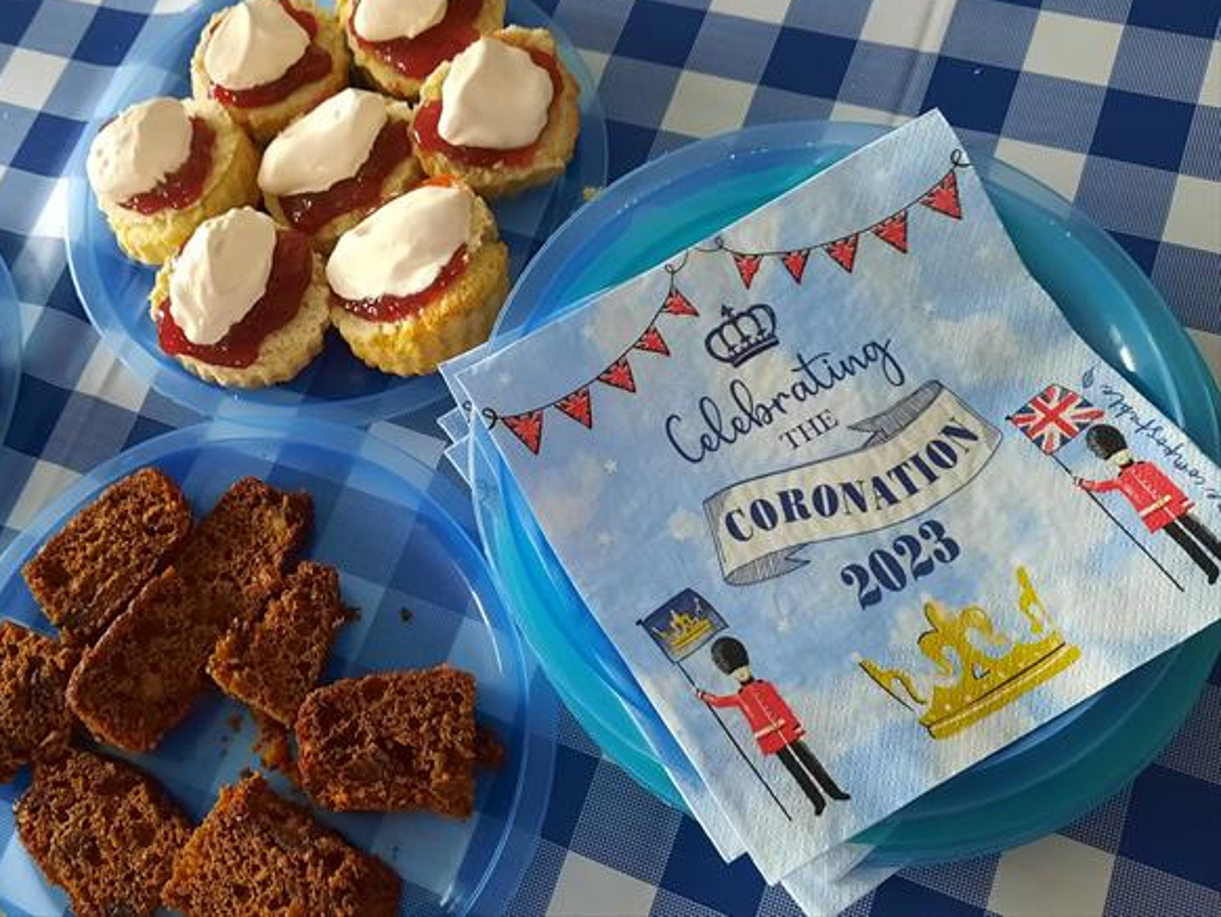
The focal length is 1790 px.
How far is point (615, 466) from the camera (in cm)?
47.4
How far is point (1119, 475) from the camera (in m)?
0.447
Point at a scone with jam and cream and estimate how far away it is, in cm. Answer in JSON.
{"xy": [420, 280], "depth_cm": 54.1}
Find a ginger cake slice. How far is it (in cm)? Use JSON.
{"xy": [187, 617], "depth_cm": 54.7}
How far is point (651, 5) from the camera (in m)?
0.613
